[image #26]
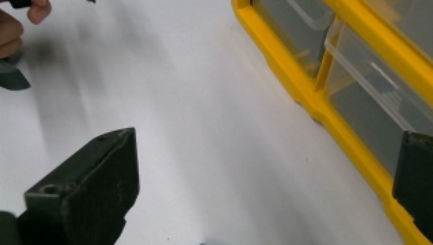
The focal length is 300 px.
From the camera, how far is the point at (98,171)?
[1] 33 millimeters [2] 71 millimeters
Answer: [2]
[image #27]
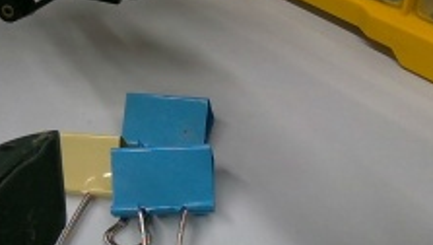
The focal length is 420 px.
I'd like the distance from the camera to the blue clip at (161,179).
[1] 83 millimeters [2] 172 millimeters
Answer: [2]
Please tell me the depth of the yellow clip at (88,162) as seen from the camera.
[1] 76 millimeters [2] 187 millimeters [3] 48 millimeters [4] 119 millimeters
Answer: [2]
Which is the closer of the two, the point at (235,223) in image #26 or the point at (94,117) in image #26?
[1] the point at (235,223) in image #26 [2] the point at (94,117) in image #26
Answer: [1]
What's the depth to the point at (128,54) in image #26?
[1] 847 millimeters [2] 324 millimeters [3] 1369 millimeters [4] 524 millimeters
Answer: [2]
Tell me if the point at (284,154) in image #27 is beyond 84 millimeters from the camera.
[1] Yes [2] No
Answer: [1]
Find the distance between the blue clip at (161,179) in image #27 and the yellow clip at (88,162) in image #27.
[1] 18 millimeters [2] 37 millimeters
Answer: [2]
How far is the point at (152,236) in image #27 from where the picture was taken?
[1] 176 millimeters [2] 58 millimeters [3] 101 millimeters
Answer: [1]
